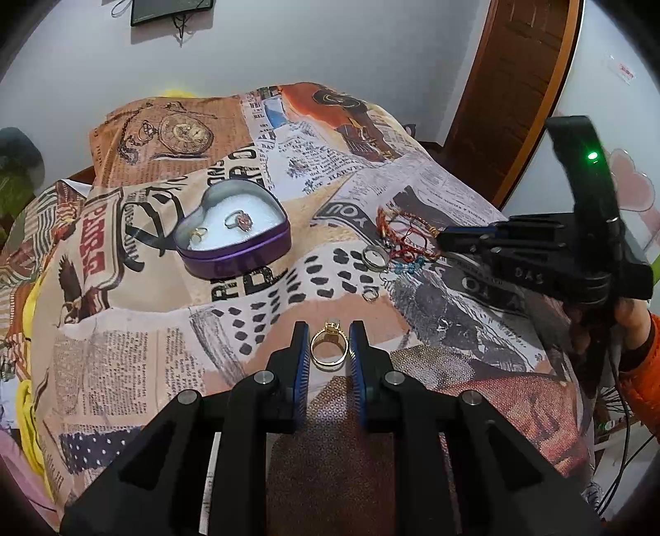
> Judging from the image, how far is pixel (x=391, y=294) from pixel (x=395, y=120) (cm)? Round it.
66 centimetres
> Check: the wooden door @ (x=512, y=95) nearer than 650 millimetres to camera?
no
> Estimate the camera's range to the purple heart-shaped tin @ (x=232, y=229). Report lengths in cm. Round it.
21 centimetres
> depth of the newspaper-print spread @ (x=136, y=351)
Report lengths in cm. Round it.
14 centimetres
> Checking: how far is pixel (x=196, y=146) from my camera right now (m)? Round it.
0.43 metres
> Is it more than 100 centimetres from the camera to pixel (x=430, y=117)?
yes
